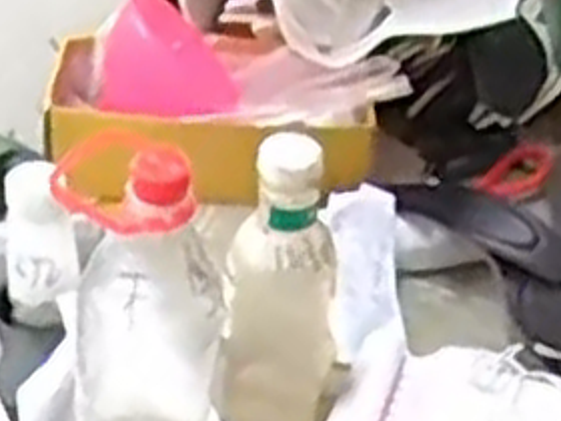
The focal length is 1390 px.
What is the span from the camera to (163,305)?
83.0cm

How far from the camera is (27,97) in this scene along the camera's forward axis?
139.9 cm

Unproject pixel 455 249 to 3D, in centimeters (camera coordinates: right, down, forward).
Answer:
(13.9, 3.1, 109.7)

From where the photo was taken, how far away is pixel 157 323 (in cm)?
83.5

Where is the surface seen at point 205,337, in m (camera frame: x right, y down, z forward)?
(-0.045, 0.077, 0.837)

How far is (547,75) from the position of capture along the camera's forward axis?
129.2 cm

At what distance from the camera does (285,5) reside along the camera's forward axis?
44.06 inches

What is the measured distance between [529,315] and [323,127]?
0.241 meters

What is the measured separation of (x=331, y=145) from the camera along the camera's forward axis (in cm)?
114.8

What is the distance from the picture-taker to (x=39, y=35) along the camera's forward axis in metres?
1.367

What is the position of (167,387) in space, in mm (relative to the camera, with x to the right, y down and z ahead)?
(-70, 109, 849)

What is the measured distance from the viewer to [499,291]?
3.539 feet

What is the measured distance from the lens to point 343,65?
3.762ft
